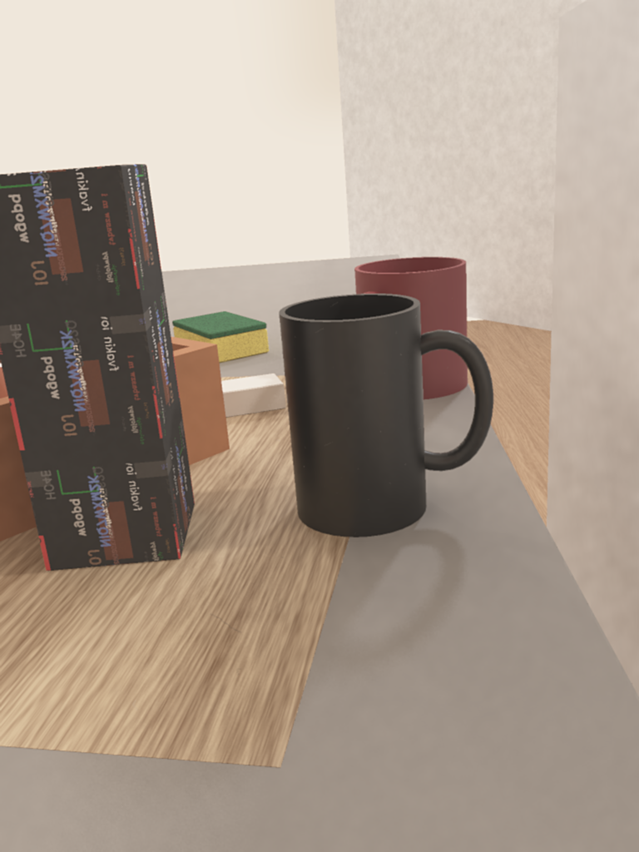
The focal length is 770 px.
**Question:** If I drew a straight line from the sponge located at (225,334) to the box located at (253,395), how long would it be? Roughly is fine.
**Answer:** 18 centimetres

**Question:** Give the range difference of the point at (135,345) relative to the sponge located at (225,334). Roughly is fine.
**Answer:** -41 centimetres

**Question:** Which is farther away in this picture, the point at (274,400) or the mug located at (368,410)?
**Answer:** The point at (274,400)

